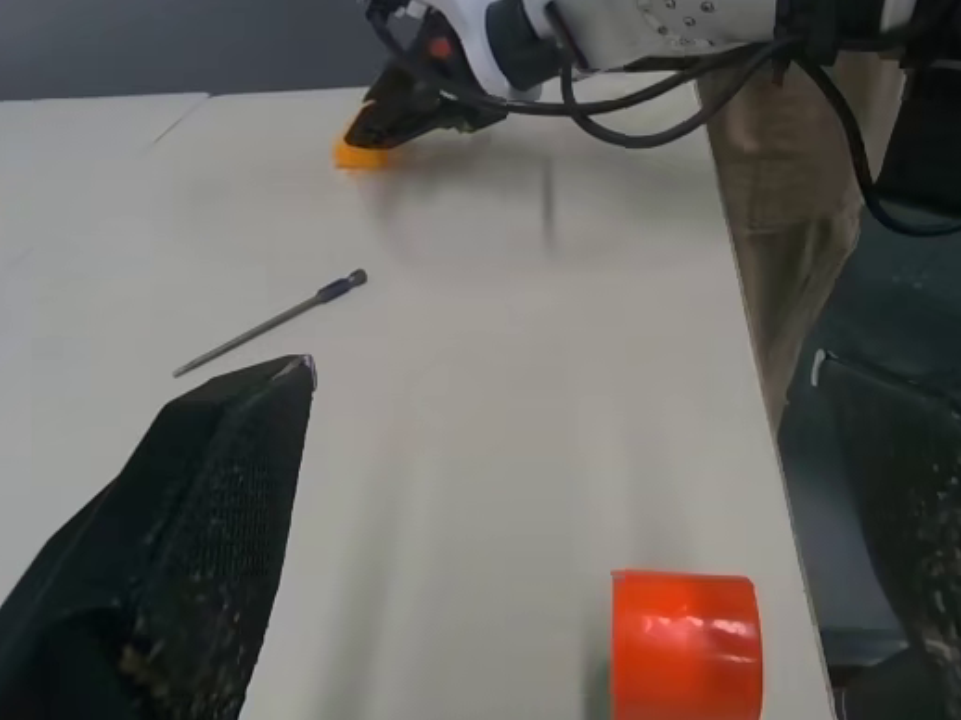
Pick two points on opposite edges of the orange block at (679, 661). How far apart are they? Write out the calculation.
Real size ≈ 3.0 cm
Opposite edges: (613, 660), (761, 664)
Size in the image = √((761 - 613)² + (664 - 660)²) = 148 px
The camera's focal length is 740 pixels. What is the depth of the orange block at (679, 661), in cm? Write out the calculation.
Distance = focal length · real size / size in the image = 740 · 3.0 / 148 = 15.0 cm
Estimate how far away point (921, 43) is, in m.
0.282
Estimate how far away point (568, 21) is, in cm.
34.6
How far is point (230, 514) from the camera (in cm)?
7.3
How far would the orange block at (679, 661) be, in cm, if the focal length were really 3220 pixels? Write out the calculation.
Distance = focal length · real size / size in the image = 3220 · 3.0 / 148 = 65.3 cm
